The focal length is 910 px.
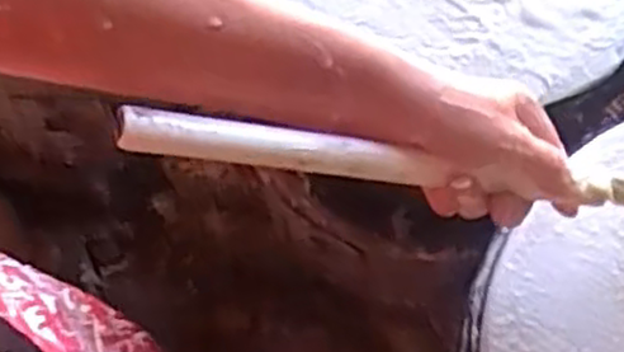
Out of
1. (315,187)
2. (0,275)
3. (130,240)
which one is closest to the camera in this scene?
(0,275)

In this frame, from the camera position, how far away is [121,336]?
31.55 inches

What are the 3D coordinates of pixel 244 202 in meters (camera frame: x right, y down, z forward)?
(-0.081, 0.032, 1.100)

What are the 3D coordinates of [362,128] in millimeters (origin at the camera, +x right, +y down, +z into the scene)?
(25, -23, 452)

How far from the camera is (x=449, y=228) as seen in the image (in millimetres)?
825

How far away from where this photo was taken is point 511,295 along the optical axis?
22.11 inches

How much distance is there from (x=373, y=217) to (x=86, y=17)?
469mm

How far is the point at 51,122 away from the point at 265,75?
2.251ft

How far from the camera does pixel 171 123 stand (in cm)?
40.9

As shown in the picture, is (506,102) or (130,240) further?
(130,240)

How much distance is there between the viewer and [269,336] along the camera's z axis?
1467mm

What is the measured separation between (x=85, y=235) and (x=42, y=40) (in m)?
1.099

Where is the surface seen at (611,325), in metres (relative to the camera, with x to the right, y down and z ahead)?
(0.184, 0.092, 0.546)

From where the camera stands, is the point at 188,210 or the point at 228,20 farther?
the point at 188,210

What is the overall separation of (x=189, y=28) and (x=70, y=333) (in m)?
0.379

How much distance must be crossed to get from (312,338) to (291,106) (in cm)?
107.3

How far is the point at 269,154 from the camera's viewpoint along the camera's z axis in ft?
1.405

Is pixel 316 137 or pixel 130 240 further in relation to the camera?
pixel 130 240

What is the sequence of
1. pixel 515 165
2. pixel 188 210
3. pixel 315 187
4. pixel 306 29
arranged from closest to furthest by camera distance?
pixel 306 29, pixel 515 165, pixel 315 187, pixel 188 210

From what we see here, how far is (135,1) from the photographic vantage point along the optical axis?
38.9 centimetres

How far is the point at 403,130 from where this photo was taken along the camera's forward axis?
1.480 feet

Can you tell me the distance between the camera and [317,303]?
1.496m

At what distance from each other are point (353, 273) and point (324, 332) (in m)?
0.449
